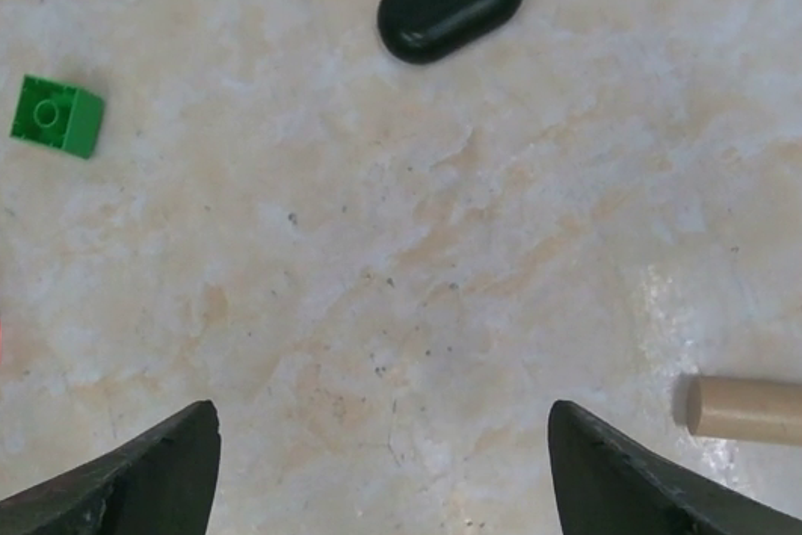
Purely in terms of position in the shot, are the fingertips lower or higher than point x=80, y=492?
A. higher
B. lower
A. higher
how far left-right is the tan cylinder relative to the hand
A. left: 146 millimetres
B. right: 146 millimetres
B. right: 146 millimetres
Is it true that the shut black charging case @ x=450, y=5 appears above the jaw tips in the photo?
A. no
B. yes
B. yes
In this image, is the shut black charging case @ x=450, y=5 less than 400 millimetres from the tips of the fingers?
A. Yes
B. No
A. Yes
